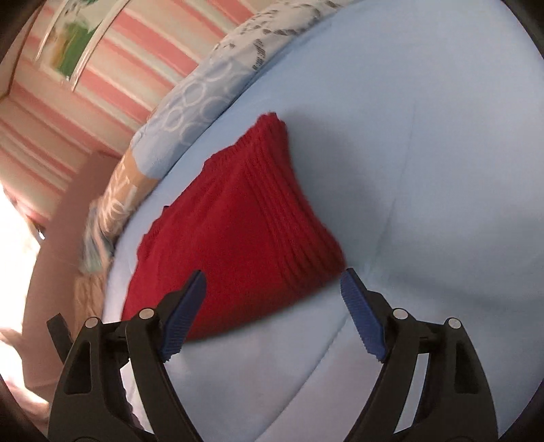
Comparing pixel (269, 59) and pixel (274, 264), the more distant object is pixel (269, 59).
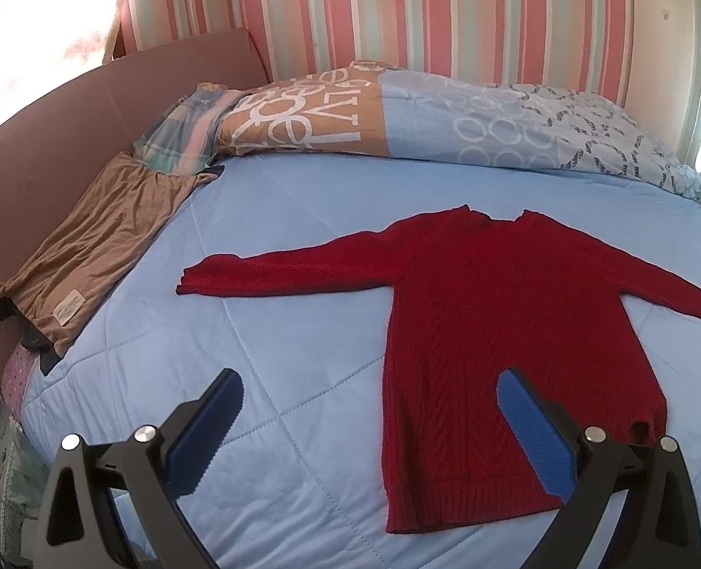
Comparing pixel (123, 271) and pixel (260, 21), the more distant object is pixel (260, 21).
